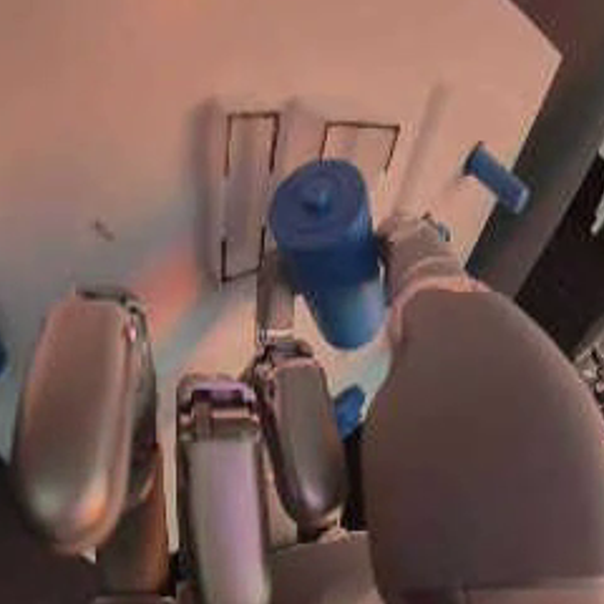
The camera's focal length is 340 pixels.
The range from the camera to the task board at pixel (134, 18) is 7.8 cm.
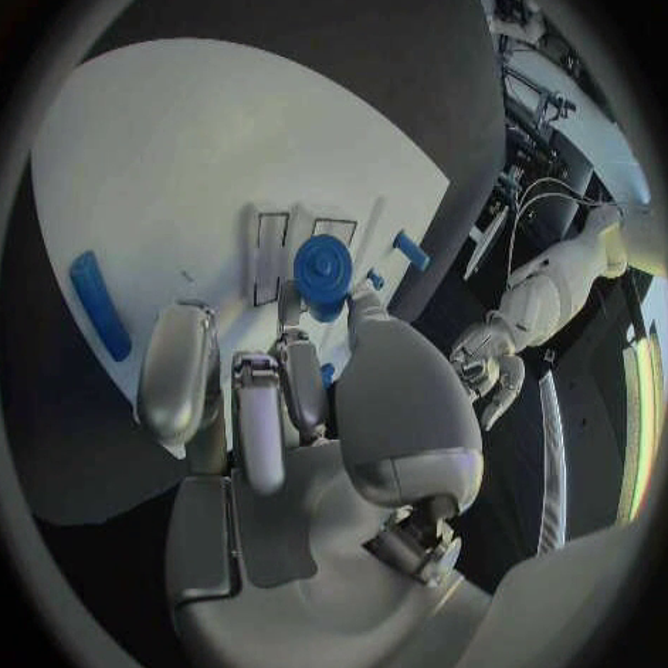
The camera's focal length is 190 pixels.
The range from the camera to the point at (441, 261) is 46.8 cm.
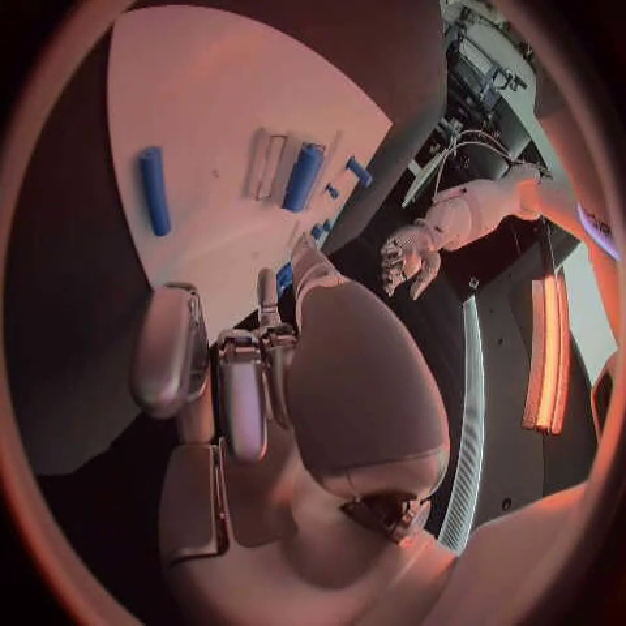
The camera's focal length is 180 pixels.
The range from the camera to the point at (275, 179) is 15.5 cm.
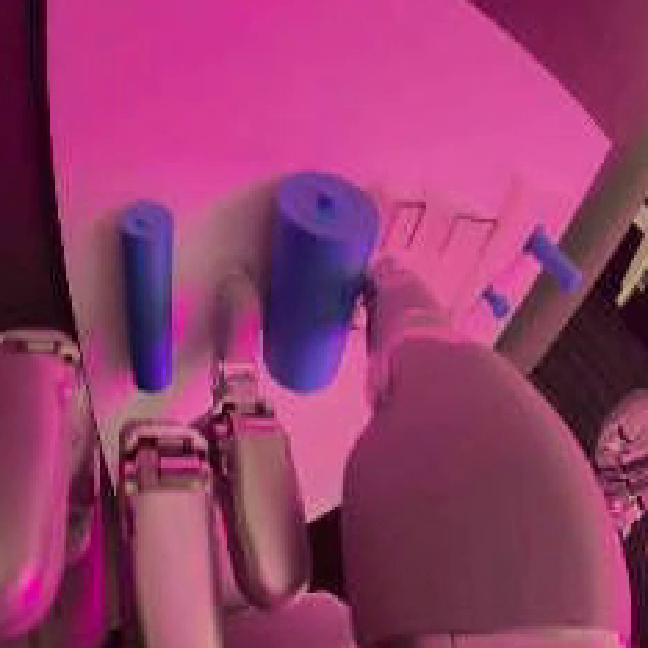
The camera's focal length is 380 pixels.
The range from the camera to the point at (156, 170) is 9.4 cm.
